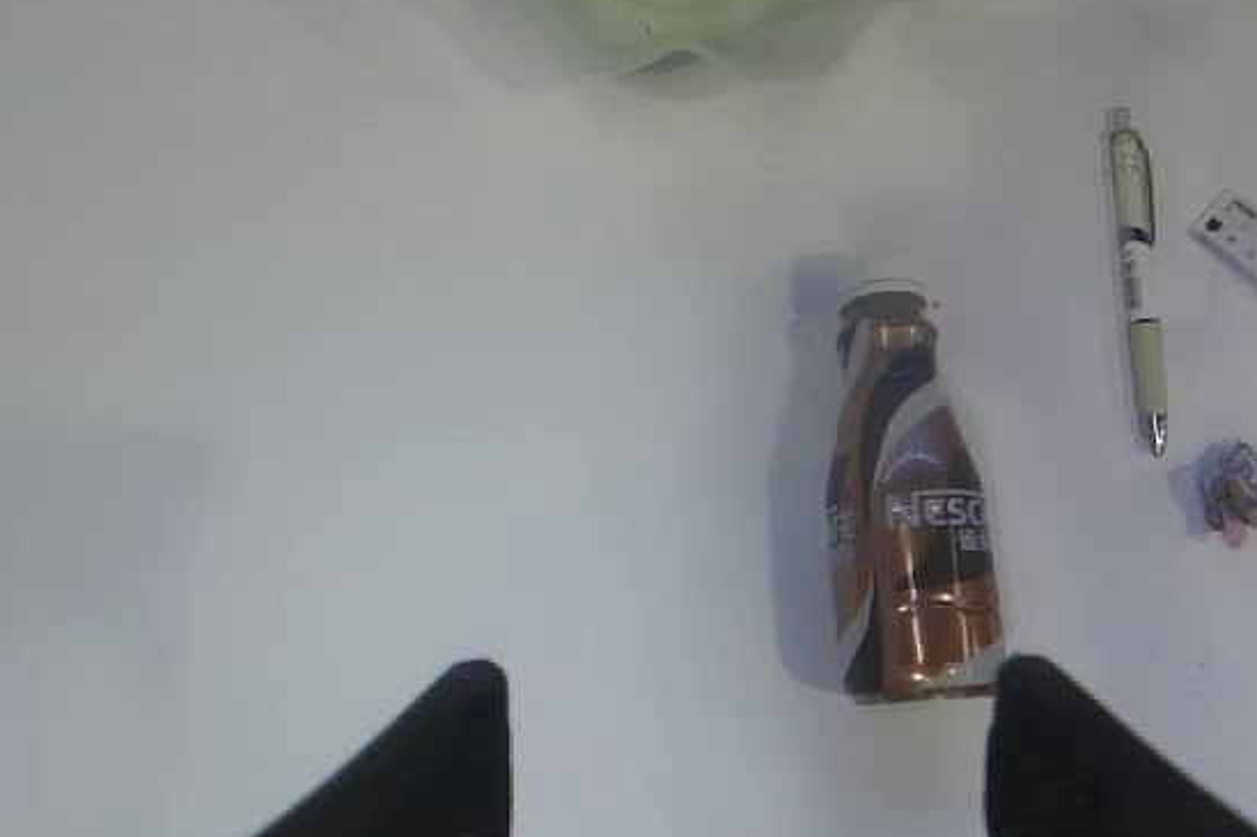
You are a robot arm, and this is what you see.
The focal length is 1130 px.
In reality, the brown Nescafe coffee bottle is 0.055 metres wide.
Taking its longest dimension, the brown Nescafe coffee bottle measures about 0.153 metres.
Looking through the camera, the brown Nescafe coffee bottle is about 0.378 metres away.
